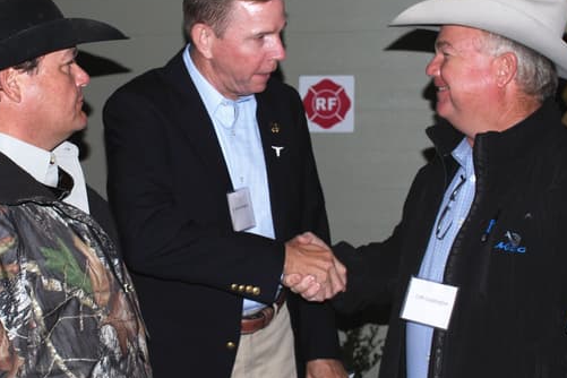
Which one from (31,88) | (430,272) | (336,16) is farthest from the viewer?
(336,16)

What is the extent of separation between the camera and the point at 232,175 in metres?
2.41

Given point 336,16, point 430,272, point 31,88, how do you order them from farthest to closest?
1. point 336,16
2. point 430,272
3. point 31,88

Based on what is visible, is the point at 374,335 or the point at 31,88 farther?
the point at 374,335

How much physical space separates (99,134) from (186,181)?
7.32 feet

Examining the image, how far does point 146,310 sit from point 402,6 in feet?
7.82

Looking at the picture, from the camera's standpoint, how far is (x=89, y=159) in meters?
4.44

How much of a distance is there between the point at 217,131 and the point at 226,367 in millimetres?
681

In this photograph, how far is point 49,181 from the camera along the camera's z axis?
71.9 inches

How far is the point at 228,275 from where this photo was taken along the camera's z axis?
7.20ft

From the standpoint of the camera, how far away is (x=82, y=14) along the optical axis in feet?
14.5

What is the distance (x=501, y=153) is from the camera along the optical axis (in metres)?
1.98

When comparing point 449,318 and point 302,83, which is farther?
point 302,83

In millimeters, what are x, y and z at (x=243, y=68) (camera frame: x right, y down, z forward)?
(-112, -341, 2343)

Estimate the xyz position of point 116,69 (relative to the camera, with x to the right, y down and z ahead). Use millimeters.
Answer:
(-882, -629, 4368)

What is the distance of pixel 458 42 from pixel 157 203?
2.97 ft

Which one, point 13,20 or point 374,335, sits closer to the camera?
point 13,20

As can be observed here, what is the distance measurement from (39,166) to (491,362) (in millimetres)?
1112

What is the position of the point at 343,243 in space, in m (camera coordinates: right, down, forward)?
(0.21, 0.19, 2.81)

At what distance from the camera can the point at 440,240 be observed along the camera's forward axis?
2.17 m

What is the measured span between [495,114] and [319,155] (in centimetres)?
223

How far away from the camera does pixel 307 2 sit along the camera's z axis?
420cm

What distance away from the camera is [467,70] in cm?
210
